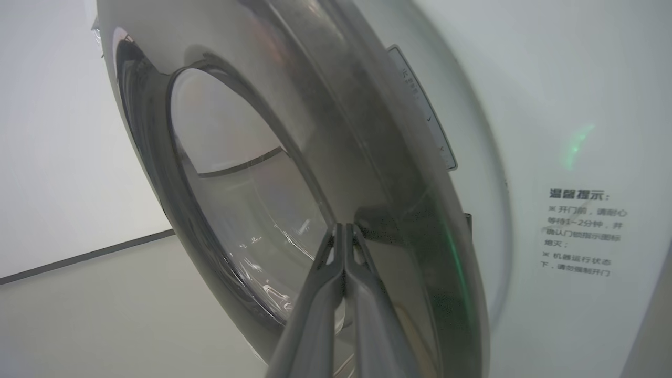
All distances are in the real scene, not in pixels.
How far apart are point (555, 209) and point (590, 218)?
0.039 feet

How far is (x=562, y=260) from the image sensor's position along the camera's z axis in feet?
0.36

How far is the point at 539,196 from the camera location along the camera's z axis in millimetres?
105

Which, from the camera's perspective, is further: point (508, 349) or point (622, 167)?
point (508, 349)

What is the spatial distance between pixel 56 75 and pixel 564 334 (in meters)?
1.65

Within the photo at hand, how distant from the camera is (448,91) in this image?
11.5cm

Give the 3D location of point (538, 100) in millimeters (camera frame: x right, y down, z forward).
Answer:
(75, -33, 93)

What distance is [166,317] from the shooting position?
801 mm

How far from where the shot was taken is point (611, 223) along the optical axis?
0.09 meters

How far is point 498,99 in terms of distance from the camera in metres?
0.10

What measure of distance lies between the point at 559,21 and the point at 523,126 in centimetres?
3.6

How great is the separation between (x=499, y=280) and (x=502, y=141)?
7.7 centimetres

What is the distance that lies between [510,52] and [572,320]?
0.409 ft

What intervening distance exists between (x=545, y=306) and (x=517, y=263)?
26 mm

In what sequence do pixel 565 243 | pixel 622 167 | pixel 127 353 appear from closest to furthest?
1. pixel 622 167
2. pixel 565 243
3. pixel 127 353

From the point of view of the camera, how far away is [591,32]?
0.08 metres

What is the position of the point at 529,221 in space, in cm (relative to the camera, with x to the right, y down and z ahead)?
(8.5, 1.5, 11.1)

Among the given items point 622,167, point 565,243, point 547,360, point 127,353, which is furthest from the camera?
point 127,353

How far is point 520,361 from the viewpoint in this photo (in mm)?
142

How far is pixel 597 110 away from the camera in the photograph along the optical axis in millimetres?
85

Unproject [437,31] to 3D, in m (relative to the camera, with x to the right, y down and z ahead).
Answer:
(0.041, -0.065, 0.104)

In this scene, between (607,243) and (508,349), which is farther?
(508,349)

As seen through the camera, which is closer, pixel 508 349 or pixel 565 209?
pixel 565 209
